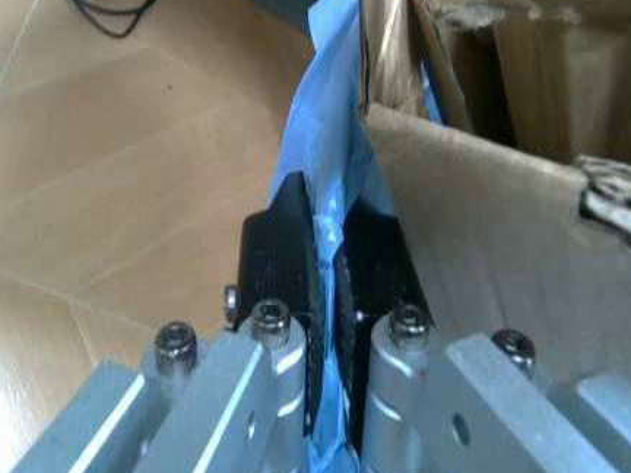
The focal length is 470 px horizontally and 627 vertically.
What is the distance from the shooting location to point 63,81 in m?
0.766

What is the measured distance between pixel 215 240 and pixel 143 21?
356mm

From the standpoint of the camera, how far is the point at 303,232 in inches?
4.18

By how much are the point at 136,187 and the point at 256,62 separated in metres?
0.342

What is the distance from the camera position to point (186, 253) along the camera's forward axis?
789mm

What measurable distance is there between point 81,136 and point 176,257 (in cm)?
22.1

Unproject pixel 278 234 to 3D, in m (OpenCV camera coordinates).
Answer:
(-0.009, 0.000, 0.106)

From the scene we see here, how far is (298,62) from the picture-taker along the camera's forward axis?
103.1 centimetres

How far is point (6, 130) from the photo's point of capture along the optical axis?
0.700 metres

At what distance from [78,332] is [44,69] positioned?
346mm

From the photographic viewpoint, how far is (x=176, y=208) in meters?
0.802

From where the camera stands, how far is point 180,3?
927 mm

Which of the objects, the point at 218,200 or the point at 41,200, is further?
the point at 218,200

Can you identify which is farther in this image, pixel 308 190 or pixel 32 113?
pixel 32 113

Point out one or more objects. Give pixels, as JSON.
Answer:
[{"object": "cardboard", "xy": [541, 229]}, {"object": "blue bag", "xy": [322, 126]}]

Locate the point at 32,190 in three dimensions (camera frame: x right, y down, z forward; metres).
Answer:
(-0.439, -0.053, 0.696)

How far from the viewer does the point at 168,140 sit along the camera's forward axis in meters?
0.831

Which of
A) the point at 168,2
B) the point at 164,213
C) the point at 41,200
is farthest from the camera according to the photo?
the point at 168,2
